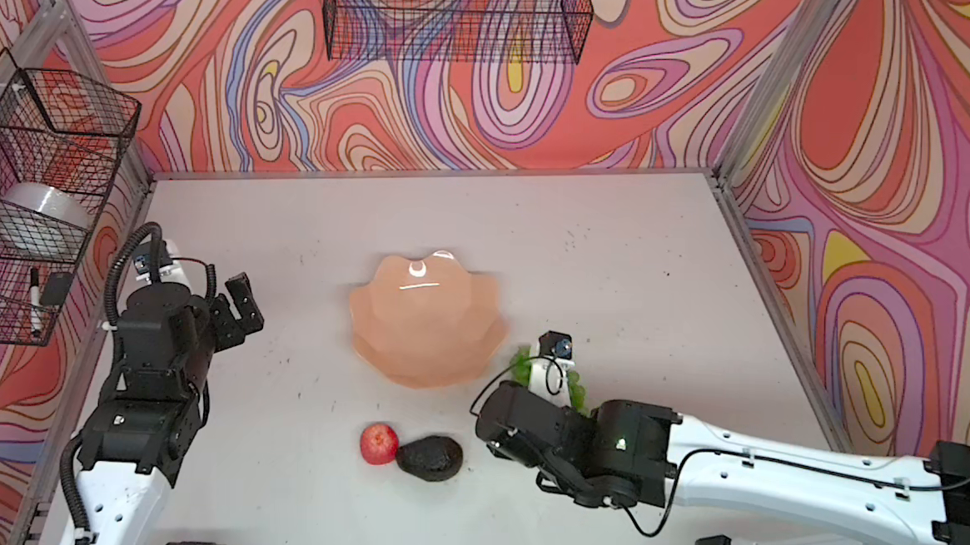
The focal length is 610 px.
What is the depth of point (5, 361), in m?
0.852
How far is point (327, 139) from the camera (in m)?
1.209
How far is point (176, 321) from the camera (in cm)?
55.6
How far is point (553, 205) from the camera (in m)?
1.199
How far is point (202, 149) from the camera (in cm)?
122.2
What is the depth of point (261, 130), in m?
1.199
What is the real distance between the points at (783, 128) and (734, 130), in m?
0.125
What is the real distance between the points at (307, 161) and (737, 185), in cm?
89.0
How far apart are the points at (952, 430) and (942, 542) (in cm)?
46.6
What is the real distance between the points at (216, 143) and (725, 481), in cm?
104.1
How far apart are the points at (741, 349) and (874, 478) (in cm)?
58.8
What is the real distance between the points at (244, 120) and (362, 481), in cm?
70.0
